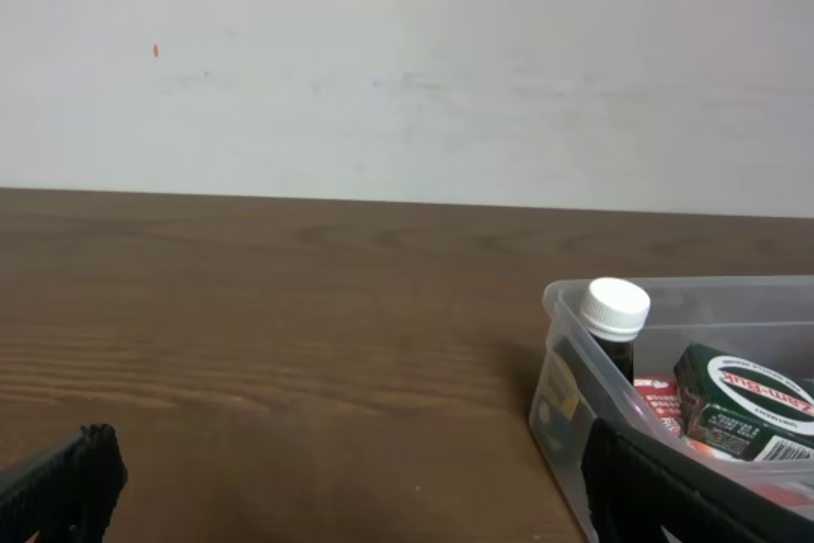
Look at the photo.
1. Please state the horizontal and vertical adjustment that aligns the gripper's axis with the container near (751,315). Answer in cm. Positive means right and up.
(26.2, -8.9)
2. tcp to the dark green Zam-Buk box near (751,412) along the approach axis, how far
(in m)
0.120
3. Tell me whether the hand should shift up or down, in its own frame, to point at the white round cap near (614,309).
down
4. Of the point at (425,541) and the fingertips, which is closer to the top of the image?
the fingertips
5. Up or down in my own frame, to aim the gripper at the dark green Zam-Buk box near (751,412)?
down
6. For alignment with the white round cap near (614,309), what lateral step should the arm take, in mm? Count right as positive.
134
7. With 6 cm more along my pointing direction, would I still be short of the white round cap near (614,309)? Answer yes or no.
yes
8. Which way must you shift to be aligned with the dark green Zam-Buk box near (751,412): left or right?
right
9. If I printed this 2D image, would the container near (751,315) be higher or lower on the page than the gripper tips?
higher
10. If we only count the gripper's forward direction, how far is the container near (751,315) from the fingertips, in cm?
19.7
